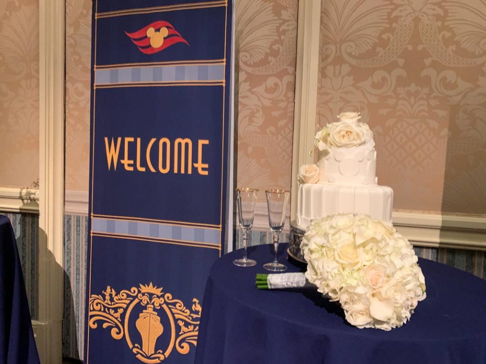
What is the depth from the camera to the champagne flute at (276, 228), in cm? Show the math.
Edges: (277, 189), (275, 272)
Real span across the view ≈ 25.6 cm
Span in the image = √((277 − 275)² + (272 − 189)²) = 83 px
Focal length ≈ 370 px
Distance from the camera = focal length × real span ÷ span in the image = 370 × 25.6 ÷ 83 = 114.1 cm
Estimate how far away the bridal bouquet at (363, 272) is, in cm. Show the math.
Edges: (304, 273), (423, 273)
Real span across the view ≈ 24.4 cm
Span in the image = 423 − 304 = 119 px
Distance from the camera = focal length × real span ÷ span in the image = 370 × 24.4 ÷ 119 = 75.9 cm
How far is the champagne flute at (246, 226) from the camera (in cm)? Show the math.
Edges: (246, 188), (244, 267)
Real span across the view ≈ 25.3 cm
Span in the image = √((246 − 244)² + (267 − 188)²) = 79 px
Distance from the camera = focal length × real span ÷ span in the image = 370 × 25.3 ÷ 79 = 118.5 cm
